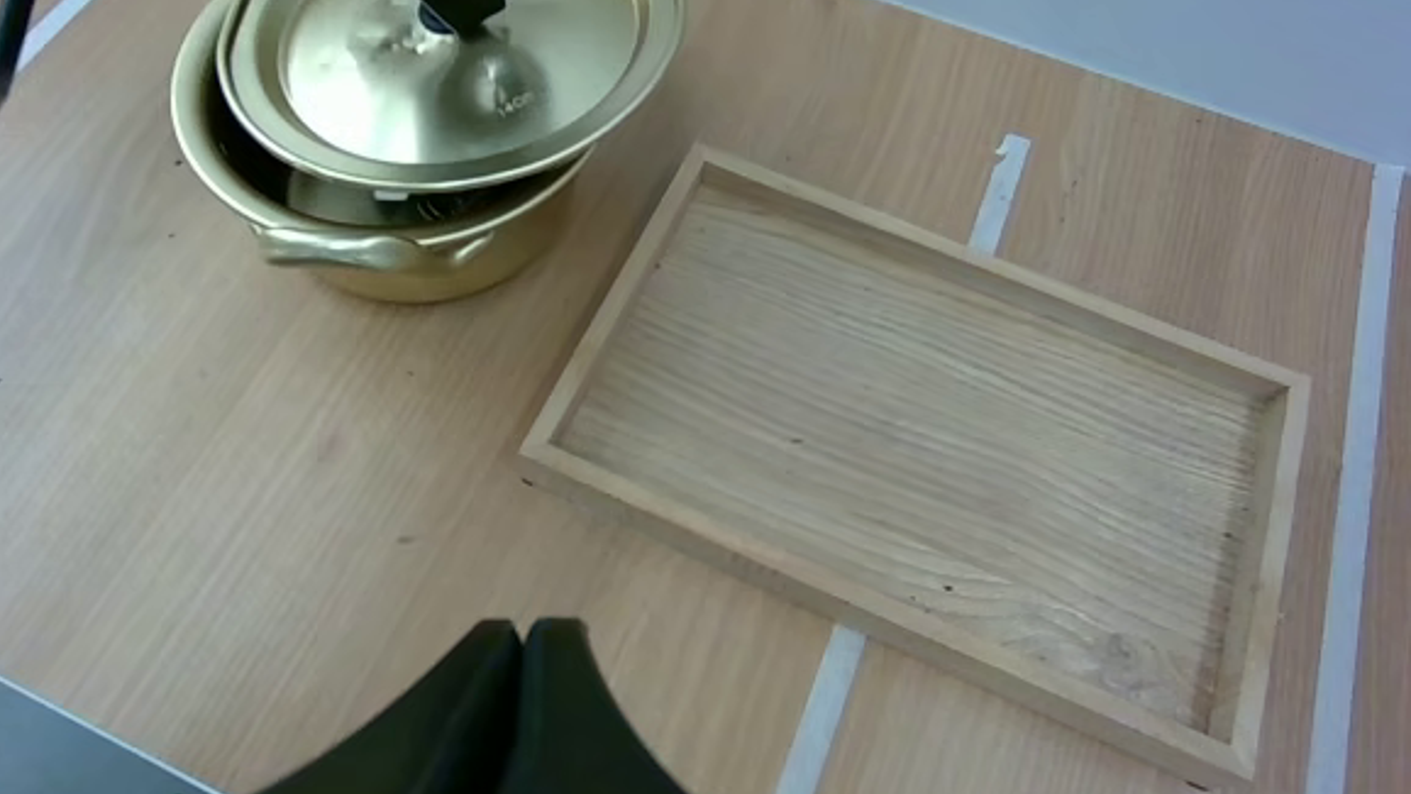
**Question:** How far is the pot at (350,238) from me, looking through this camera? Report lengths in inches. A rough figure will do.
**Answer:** That's 12 inches.

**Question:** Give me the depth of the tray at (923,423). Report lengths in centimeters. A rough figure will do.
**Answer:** That's 36 centimeters.

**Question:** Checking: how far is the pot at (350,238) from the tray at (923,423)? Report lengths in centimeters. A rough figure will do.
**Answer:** It's about 22 centimeters.

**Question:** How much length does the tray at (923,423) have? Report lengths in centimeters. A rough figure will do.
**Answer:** It's 26 centimeters long.

